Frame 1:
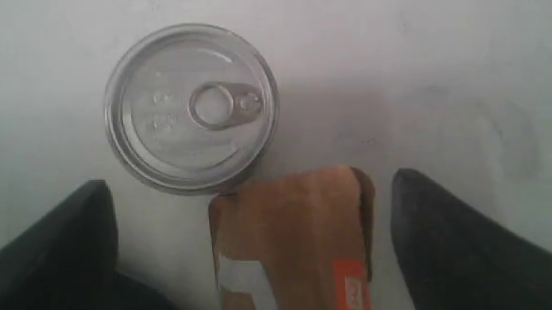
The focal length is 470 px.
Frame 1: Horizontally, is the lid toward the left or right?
left

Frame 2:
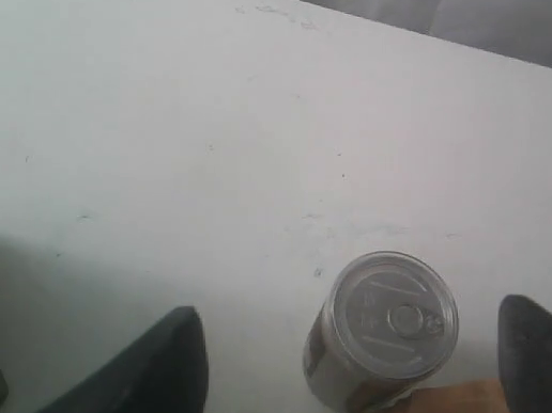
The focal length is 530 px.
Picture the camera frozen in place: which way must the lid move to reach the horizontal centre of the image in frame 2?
left

